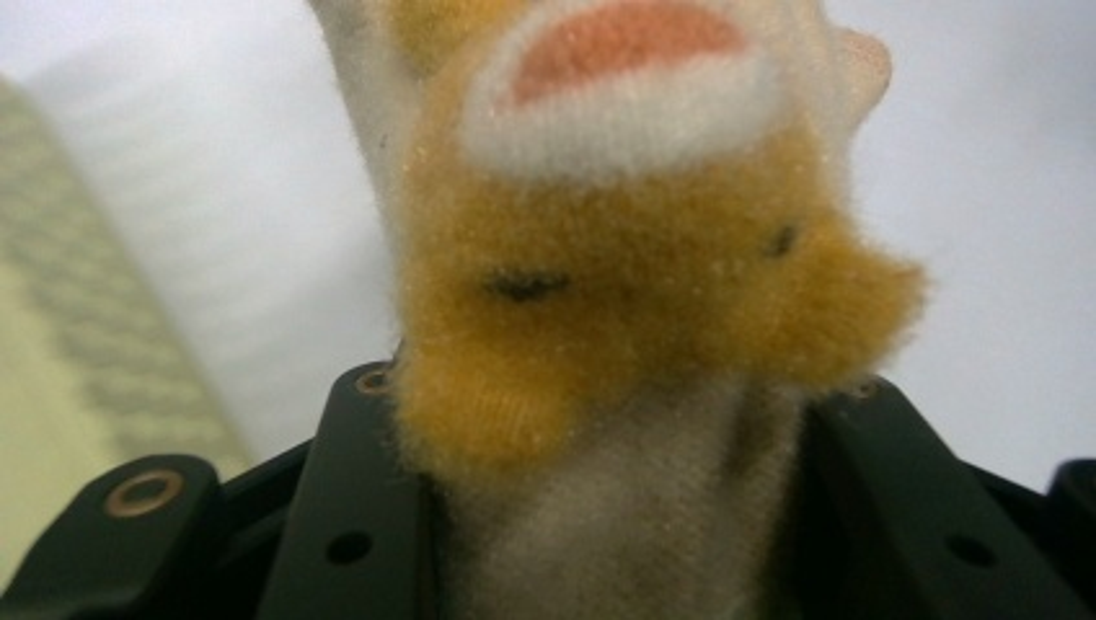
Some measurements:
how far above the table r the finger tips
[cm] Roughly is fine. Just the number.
10
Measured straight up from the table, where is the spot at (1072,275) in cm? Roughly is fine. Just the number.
0
